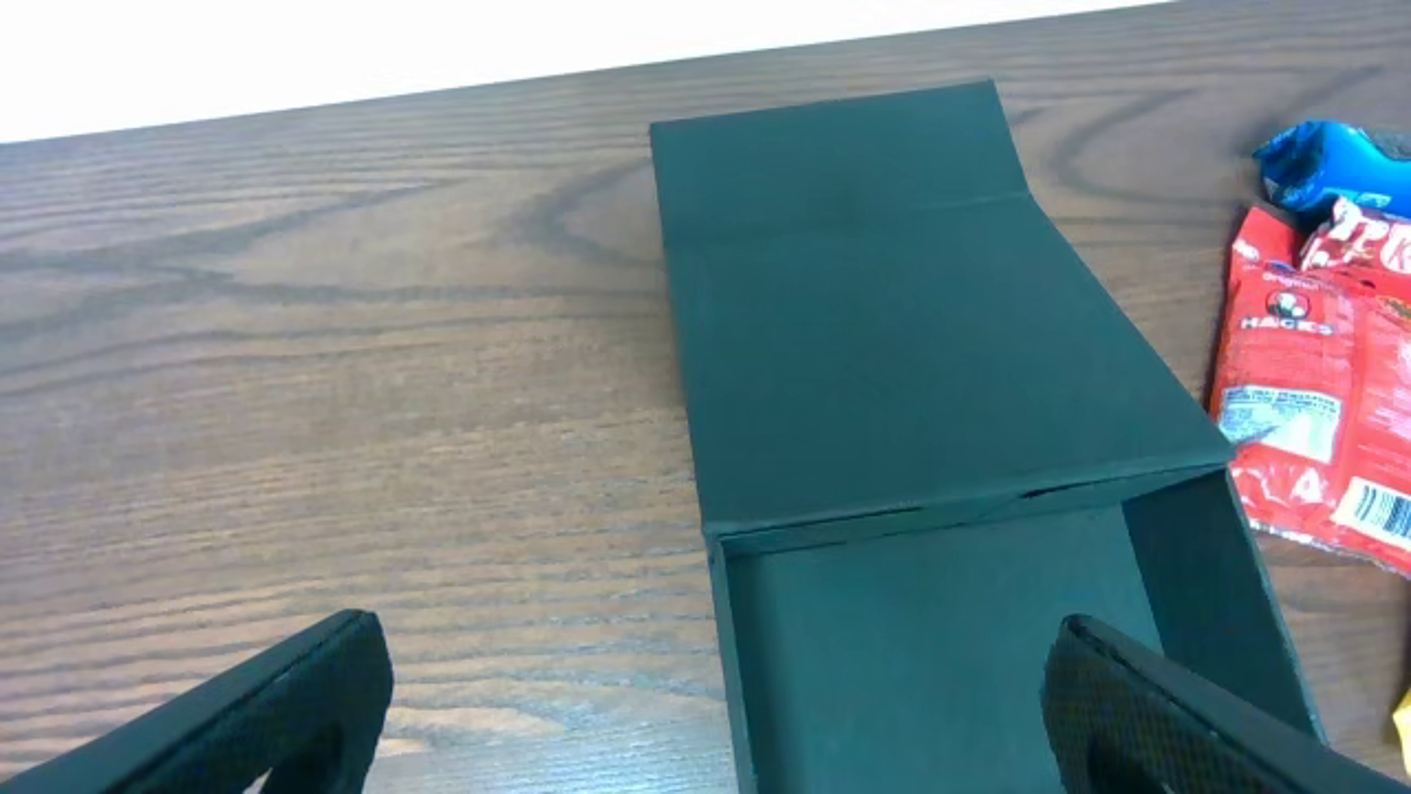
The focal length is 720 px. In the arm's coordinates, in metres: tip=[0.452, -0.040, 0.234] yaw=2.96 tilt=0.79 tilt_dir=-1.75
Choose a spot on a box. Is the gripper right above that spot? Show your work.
Box: pixel (962, 453)
Going straight down, the gripper lands at: (708, 645)
Gap right in the image ≈ 0.096 m
Gap up in the image ≈ 0.070 m
Image right, in the arm's axes = (cos(yaw), sin(yaw)) = (cos(2.96), sin(2.96)) = (-0.984, 0.181)
Image up, in the arm's axes = (-sin(yaw), cos(yaw)) = (-0.181, -0.984)
Move = gap right × image right + gap up × image up = 0.096 × (-0.984, 0.181) + 0.070 × (-0.181, -0.984) = (-0.107, -0.052) m
Goal = tip + move = (0.452, -0.040) + (-0.107, -0.052) = (0.345, -0.092) m
Length of the move = √((-0.107)² + (-0.052)²) = 0.119 m
Lined up (within 0.02 m)? 0.119 ≥ 0.02, so no
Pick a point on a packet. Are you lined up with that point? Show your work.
Packet: pixel (1310, 395)
Going straight down, the gripper lands at: (708, 645)
Gap right in the image ≈ 0.273 m
Gap up in the image ≈ 0.108 m
Image right, in the arm's axes = (cos(yaw), sin(yaw)) = (cos(2.96), sin(2.96)) = (-0.984, 0.181)
Image up, in the arm's axes = (-sin(yaw), cos(yaw)) = (-0.181, -0.984)
Move = gap right × image right + gap up × image up = 0.273 × (-0.984, 0.181) + 0.108 × (-0.181, -0.984) = (-0.288, -0.057) m
Goal = tip + move = (0.452, -0.040) + (-0.288, -0.057) = (0.164, -0.097) m
Length of the move = √((-0.288)² + (-0.057)²) = 0.294 m
Lined up (within 0.02 m)? 0.294 ≥ 0.02, so no
